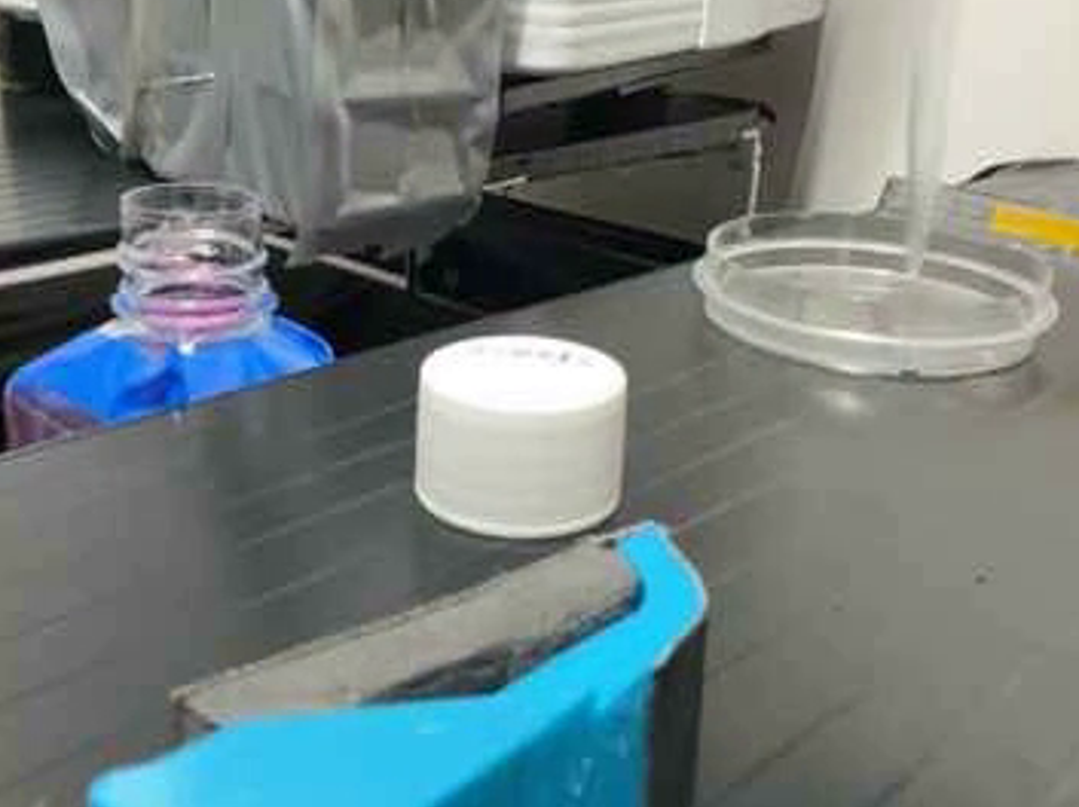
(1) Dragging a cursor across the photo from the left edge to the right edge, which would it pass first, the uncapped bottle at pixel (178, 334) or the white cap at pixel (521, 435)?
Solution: The uncapped bottle.
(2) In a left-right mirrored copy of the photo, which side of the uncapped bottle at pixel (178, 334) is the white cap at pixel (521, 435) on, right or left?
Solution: Left.
